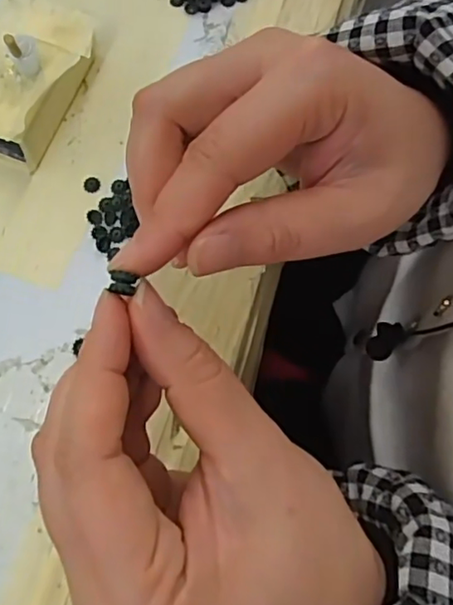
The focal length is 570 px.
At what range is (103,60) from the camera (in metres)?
0.291

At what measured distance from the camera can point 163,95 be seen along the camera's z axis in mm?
159

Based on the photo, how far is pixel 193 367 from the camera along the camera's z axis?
6.42 inches

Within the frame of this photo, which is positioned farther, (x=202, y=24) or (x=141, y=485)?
(x=202, y=24)

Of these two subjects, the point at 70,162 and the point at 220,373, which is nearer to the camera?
the point at 220,373

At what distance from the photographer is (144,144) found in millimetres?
162

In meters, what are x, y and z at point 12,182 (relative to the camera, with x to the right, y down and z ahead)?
(-0.109, -0.060, 0.272)

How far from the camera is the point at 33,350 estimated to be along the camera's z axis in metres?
0.258

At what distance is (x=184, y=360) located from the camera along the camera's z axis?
6.40 inches

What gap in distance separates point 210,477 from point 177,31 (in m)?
0.243

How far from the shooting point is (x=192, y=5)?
0.302 metres

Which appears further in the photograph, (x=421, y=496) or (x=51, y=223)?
(x=51, y=223)

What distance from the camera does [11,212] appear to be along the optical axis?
26.9 centimetres

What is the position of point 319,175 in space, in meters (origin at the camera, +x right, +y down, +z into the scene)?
(0.029, -0.041, 0.180)

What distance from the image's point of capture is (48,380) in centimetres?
25.7

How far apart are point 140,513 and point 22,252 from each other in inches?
6.24

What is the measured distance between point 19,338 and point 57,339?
0.058 ft

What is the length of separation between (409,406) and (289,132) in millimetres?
184

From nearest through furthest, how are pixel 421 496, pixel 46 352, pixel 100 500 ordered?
pixel 100 500 → pixel 421 496 → pixel 46 352

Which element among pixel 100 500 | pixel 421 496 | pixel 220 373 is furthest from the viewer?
pixel 421 496

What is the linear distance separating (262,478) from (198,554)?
0.025 m

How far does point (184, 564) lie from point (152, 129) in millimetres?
113

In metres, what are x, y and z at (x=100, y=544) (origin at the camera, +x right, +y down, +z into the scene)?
(-0.030, 0.055, 0.143)
